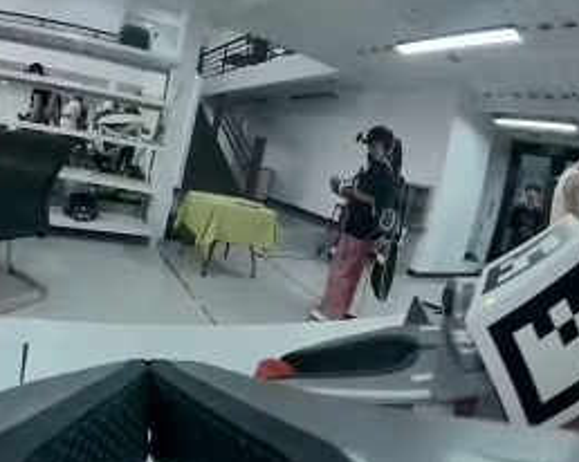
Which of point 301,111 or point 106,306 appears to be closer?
point 106,306

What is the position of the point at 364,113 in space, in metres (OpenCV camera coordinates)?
(1.313, -1.904, 5.721)

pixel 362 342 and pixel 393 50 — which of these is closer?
pixel 362 342

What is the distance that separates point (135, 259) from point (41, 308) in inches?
49.96

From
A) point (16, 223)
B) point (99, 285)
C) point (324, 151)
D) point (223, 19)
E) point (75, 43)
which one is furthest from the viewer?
point (324, 151)

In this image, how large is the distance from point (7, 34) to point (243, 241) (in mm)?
2971

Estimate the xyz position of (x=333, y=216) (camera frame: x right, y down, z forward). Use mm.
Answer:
(746, -242, 6048)

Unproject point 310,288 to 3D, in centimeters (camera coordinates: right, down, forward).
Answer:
(22.4, 57.4, 356.4)

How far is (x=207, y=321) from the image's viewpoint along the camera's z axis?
7.123ft

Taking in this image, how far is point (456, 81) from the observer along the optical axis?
16.085 feet

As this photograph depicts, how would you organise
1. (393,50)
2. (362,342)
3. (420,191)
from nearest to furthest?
(362,342)
(393,50)
(420,191)

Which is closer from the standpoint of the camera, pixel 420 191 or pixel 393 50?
pixel 393 50

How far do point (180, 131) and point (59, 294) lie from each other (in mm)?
2271

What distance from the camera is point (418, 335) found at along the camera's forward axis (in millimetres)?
225

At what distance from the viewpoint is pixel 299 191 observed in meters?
6.38

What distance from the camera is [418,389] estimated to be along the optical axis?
0.17 m

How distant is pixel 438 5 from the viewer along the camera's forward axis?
302.8cm

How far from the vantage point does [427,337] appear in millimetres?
220

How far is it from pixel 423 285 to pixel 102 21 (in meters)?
6.67

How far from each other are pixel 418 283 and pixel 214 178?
3.65m

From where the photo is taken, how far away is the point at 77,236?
9.202ft

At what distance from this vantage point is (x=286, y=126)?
254.88 inches

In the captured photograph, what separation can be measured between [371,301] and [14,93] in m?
5.44
